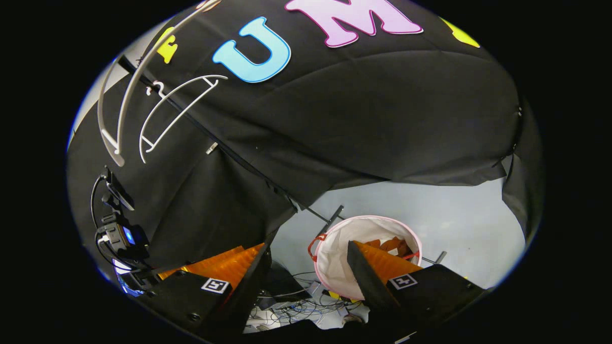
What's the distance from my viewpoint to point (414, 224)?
0.742 metres
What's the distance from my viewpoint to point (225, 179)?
0.956 metres
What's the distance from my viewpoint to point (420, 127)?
0.507 metres
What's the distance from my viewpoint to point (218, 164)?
0.901 metres
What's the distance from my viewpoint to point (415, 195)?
0.848 metres
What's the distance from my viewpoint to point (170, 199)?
0.660 metres
